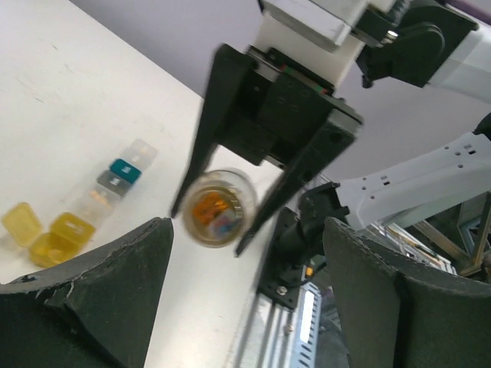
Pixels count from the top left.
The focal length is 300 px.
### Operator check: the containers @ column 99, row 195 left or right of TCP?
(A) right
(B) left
(B) left

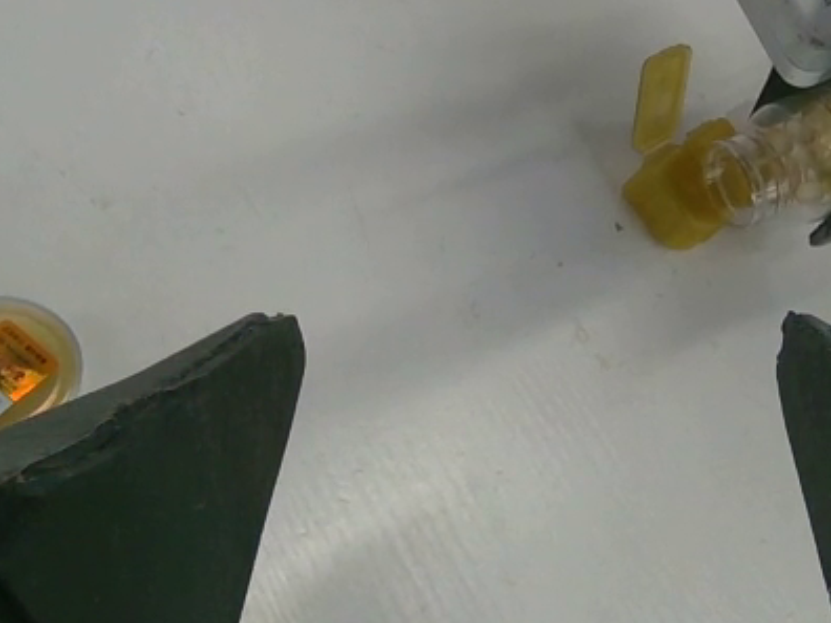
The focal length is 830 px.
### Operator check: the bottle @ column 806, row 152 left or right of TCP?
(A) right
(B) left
(A) right

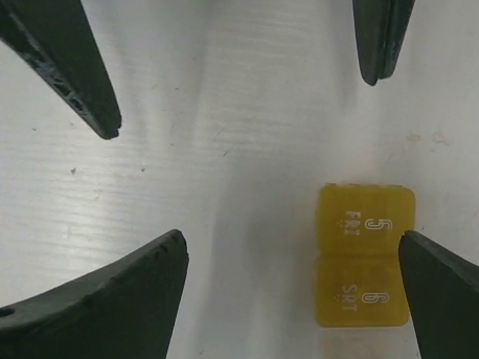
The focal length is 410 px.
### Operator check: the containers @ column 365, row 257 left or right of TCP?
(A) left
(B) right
(B) right

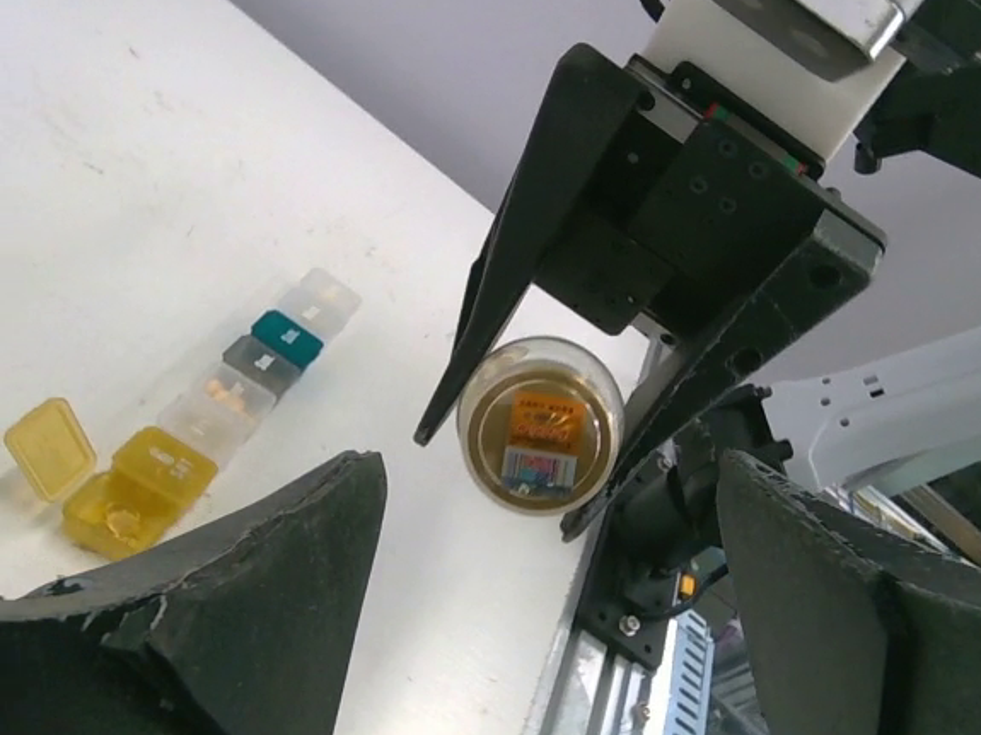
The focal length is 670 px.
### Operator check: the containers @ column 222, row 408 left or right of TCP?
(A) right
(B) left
(B) left

